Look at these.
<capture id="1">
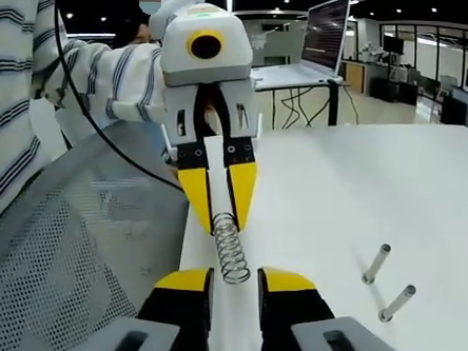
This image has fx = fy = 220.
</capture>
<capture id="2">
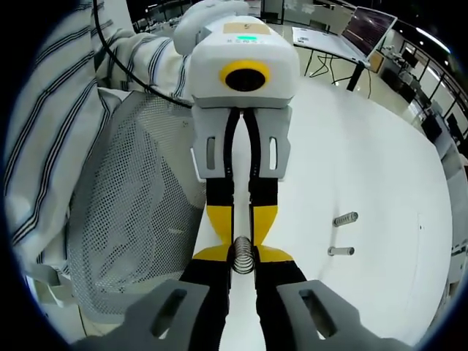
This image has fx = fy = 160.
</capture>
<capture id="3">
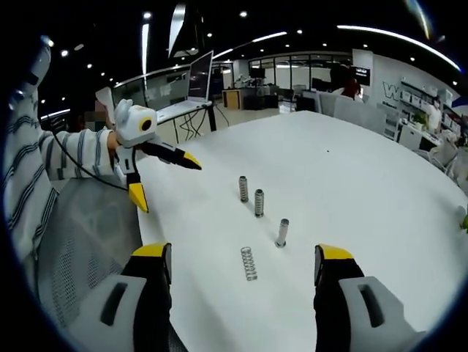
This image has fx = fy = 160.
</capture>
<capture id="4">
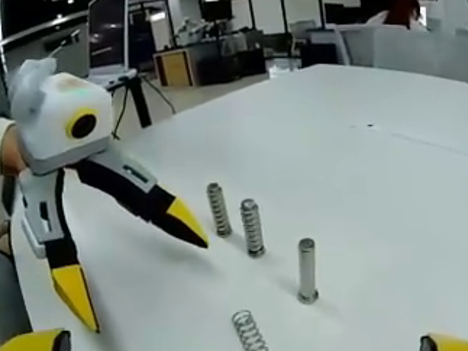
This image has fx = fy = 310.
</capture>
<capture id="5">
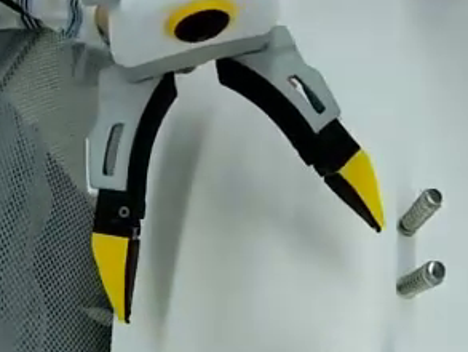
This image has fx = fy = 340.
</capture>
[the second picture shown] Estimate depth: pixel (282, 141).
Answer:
122 mm
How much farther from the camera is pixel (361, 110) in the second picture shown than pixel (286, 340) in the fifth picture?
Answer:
145 mm
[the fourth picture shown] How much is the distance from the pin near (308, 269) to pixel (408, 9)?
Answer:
1784 mm
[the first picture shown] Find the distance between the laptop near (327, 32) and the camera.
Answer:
523 mm
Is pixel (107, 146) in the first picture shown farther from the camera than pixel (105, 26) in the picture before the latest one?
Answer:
no
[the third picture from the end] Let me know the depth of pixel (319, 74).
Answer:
4062 mm
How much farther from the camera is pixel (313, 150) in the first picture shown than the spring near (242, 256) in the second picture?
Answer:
391 mm
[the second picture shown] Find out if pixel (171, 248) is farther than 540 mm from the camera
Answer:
no
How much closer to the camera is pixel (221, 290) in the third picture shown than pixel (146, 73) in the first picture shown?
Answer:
72 mm
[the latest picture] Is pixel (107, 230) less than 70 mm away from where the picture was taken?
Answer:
no
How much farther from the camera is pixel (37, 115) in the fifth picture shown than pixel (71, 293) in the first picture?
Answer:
120 mm
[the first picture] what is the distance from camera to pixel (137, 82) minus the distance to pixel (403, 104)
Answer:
-3282 mm
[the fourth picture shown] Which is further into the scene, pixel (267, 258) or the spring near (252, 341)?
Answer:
pixel (267, 258)
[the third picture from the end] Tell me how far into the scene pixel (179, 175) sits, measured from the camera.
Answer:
427 mm
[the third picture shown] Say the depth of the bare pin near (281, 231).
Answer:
204 mm
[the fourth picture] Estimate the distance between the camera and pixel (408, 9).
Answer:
1347 mm
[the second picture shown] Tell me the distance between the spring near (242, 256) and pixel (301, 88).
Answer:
470 mm
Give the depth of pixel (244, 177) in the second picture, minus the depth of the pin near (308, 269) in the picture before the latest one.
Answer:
59 mm
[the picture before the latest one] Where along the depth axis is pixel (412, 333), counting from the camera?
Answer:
176 mm
